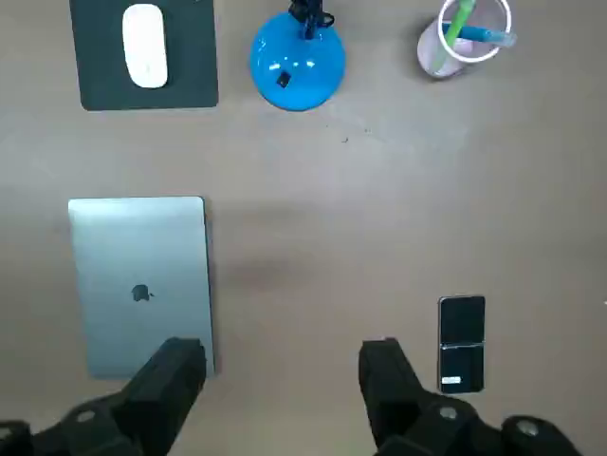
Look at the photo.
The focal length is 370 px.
Question: Can you tell how far the cup seen at (439, 60) is from the camera? Measure in m.
Answer: 0.495 m

Question: quick q: the phone seen at (461, 343) under 0.8 m from the cam?
Answer: yes

Question: Please estimate how far the cup seen at (439, 60) lies from the spot at pixel (109, 263). Measure in m.
Answer: 0.580 m

Question: From where this photo was taken, how far away is the spot at pixel (206, 91)? Measure in m.
Answer: 0.548 m

Question: How far away from the viewer does the mouse seen at (145, 46) sit? Measure in m.
Answer: 0.518 m

Question: How far from the camera would you say the spot at pixel (451, 333) is? Measure in m.
Answer: 0.608 m

